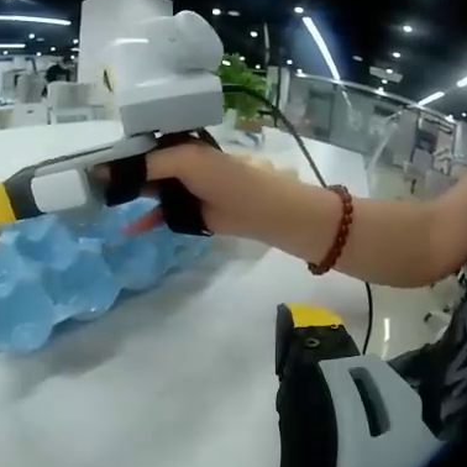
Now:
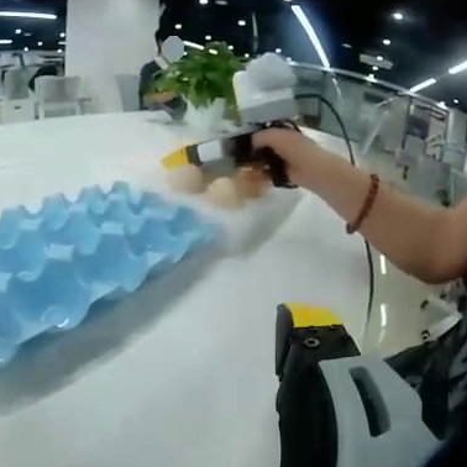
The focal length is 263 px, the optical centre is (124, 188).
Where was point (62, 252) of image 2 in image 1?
[92, 245]
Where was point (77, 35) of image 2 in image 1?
[90, 42]
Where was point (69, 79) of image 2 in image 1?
[82, 86]
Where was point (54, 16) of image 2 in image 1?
[68, 22]
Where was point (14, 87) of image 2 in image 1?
[27, 91]
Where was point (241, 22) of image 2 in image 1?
[253, 34]
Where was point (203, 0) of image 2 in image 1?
[216, 11]
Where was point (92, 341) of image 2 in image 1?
[115, 328]
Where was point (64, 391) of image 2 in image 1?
[91, 372]
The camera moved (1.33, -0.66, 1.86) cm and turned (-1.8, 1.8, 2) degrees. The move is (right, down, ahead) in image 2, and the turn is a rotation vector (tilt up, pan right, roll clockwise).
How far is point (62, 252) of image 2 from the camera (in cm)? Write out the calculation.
Same point in image 1: (92, 245)
Lens distortion: small
Corrected for the turn = (92, 245) rotated by (1.8, -1.8, -2) degrees = (86, 238)
Disparity in x = 86 − 62 = 24 px
Pixels from centre = 86 − 124 = -38 px
Depth = (focal length × move right − pixels from centre × move ahead) / disparity = (263 × 1.33 − (-38) × 1.86) / 24 = (349.79 − (-70.68)) / 24 = 420.47 / 24 = 17.5 cm
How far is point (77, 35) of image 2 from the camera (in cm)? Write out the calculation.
Same point in image 1: (90, 42)
Lens distortion: too large to triangulate
Depth ≈ 351.1 cm
